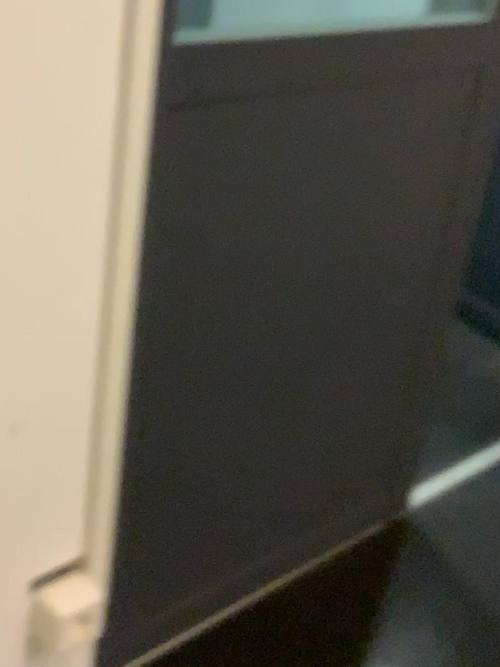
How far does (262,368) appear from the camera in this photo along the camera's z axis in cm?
165

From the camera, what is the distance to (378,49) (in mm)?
1478

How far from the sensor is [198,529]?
1749mm

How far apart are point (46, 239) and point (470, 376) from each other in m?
1.92

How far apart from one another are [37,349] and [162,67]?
0.35m

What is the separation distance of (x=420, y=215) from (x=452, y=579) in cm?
75

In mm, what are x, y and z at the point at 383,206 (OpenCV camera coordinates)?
(224, -214, 1687)

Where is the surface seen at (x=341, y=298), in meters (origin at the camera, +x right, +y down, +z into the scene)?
(0.16, -0.06, 1.73)

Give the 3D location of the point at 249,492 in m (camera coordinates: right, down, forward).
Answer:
(0.00, 0.28, 1.77)

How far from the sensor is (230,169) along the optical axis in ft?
4.53

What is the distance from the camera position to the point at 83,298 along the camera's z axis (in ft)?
3.73

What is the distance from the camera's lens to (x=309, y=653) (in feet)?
5.93

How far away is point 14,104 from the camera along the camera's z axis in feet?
3.16

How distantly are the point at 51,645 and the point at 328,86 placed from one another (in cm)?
87

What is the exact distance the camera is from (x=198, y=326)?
1.49 meters

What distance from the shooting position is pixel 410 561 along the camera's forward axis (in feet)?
6.80
